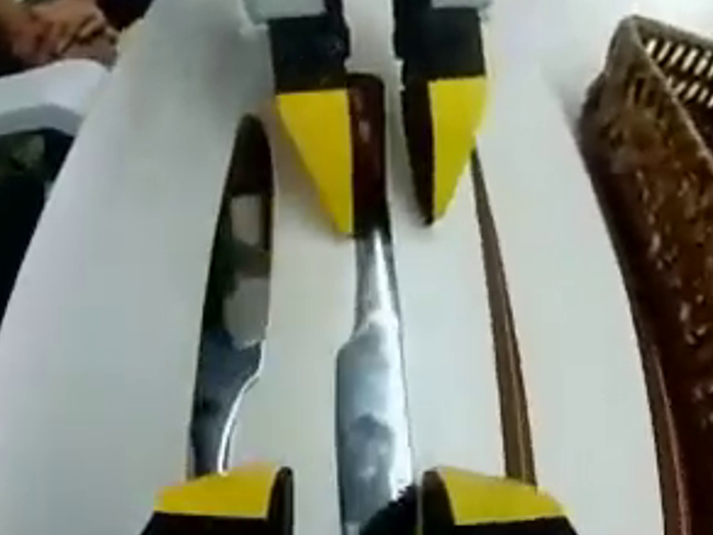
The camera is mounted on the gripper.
For pixel (340, 269) and the steel knife near (369, 414), whose distance to the camera is larger? Answer in a sentence.
=> I'd go with pixel (340, 269).
I'd like to know the distance between the steel knife near (369, 414) and the thin wooden-handled utensil near (499, 328). Tell me briefly.
=> Close to 1.9 inches.
farther from camera: pixel (557, 18) or the thin wooden-handled utensil near (499, 328)? Answer in a sentence.
=> I'd go with pixel (557, 18).
